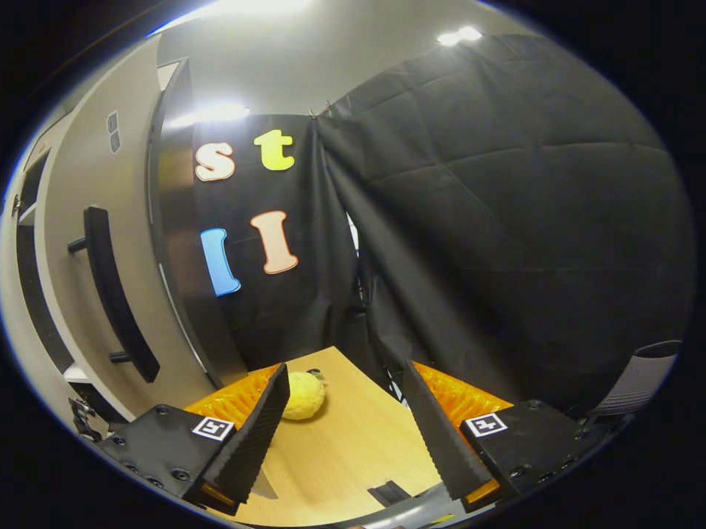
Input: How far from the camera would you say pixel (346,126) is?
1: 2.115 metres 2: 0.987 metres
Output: 2
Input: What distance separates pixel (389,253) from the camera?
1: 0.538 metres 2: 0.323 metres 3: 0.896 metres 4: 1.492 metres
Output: 3
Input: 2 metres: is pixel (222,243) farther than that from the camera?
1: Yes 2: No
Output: 2
